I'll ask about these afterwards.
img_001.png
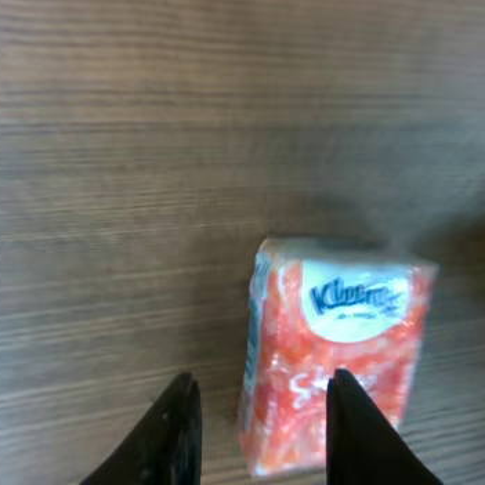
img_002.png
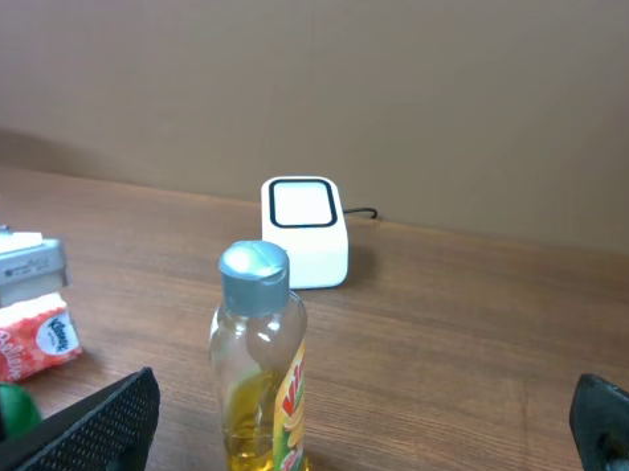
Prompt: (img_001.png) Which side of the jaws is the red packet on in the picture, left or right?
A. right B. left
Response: A.

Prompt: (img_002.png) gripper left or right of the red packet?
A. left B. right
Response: B.

